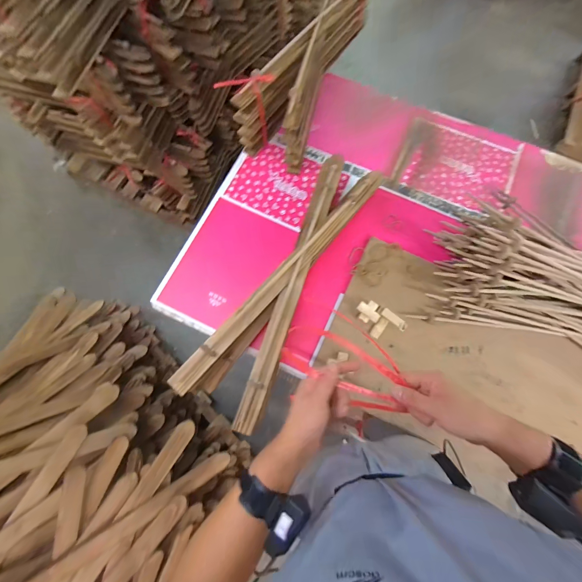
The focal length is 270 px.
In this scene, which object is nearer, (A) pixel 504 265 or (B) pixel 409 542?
(B) pixel 409 542

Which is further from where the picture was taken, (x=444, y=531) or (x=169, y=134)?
(x=169, y=134)

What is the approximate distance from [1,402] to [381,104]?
160.4cm

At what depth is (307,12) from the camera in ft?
4.359

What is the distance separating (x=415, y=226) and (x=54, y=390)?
1276mm

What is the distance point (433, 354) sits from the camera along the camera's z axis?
2.559ft

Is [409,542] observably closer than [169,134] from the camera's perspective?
Yes

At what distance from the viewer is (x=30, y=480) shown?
0.734m

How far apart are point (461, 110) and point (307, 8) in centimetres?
97.7

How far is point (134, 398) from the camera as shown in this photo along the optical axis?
87.9 centimetres

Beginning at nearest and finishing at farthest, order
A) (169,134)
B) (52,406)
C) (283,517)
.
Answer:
(283,517) < (52,406) < (169,134)

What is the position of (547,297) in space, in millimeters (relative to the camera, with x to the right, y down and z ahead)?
(676, 17, 708)

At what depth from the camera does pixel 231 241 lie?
962 mm

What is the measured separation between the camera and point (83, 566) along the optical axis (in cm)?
67.4

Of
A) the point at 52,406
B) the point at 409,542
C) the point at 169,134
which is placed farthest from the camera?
the point at 169,134

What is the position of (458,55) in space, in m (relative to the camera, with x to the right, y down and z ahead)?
(0.904, -1.270, 1.455)

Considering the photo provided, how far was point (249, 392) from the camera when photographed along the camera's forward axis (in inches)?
22.96

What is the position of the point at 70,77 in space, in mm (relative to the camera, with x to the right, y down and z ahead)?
(-581, -561, 708)

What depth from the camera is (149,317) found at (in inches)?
59.00

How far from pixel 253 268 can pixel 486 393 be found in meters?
0.830

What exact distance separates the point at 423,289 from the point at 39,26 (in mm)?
1172

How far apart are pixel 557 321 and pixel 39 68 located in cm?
147.6

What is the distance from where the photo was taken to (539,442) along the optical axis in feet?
1.039
